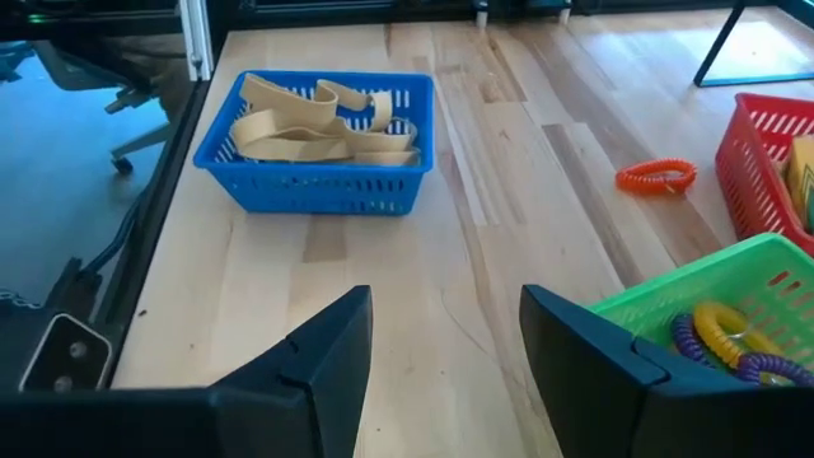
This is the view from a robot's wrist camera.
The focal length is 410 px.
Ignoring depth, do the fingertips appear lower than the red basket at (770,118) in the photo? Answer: yes
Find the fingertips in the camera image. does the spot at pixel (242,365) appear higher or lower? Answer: lower
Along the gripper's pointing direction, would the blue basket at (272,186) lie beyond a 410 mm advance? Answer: no
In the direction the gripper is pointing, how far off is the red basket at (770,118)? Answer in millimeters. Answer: 240 mm
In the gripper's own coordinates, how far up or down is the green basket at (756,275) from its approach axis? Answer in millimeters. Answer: down: 52 mm
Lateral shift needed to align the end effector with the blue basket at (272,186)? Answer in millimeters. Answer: left: 107 mm
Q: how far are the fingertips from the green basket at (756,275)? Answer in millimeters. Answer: 227 mm
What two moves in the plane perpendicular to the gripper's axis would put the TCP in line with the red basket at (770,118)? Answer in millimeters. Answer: right: 271 mm, up: 24 mm
